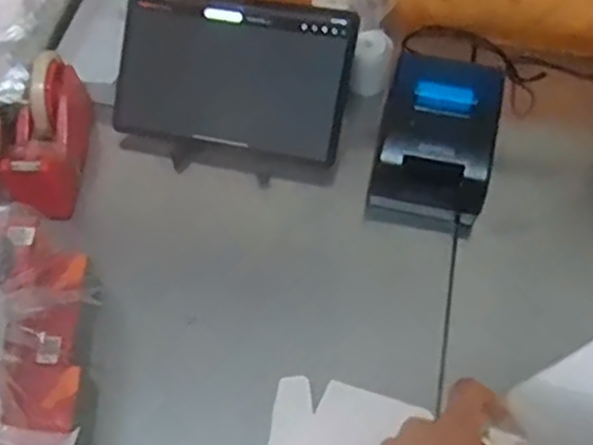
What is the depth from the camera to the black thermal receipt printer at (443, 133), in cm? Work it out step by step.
Edges: (454, 60), (421, 227)
True size across the view ~ 17.6 cm
Size in pixels = sqrt((454 - 421)**2 + (227 - 60)**2) = 170 px
Focal length ~ 730 px
Distance = focal length * true size / size in pixels = 730 * 17.6 / 170 = 75.6 cm
